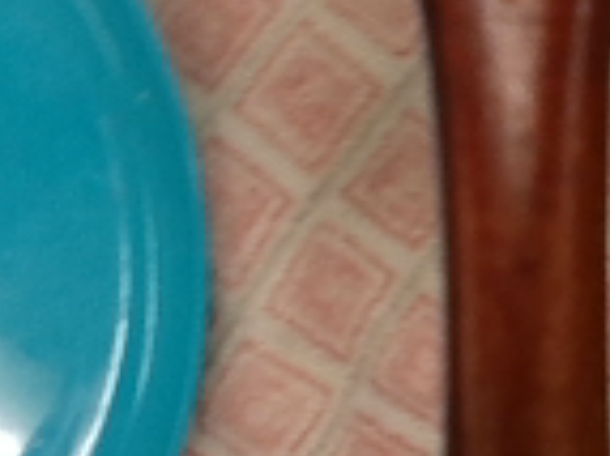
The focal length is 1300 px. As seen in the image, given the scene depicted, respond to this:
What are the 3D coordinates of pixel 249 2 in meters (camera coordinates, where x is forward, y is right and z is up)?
(0.207, -0.009, 0.036)

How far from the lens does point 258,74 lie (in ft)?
0.677

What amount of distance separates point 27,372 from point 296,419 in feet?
0.139

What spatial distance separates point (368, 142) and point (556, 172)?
0.400ft

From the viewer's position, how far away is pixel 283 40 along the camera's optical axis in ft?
0.675

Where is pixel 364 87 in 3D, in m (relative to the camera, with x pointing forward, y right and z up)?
(0.204, 0.009, 0.022)

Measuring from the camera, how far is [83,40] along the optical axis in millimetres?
204

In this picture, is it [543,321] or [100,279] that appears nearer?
[543,321]

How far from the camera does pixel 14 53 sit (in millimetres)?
207

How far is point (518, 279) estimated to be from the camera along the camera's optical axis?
85 mm

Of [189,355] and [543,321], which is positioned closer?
[543,321]

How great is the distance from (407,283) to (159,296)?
4.0cm

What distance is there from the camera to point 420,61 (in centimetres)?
20.3

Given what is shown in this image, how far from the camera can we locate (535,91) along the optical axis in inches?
3.32

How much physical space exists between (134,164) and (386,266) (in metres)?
0.043

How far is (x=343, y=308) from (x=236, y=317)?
0.017m

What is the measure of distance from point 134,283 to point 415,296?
0.045m

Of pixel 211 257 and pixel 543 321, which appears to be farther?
pixel 211 257

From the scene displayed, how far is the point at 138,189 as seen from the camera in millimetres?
205

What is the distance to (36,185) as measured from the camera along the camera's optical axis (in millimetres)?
208

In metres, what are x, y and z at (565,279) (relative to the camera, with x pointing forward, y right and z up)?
(0.085, 0.017, -0.003)
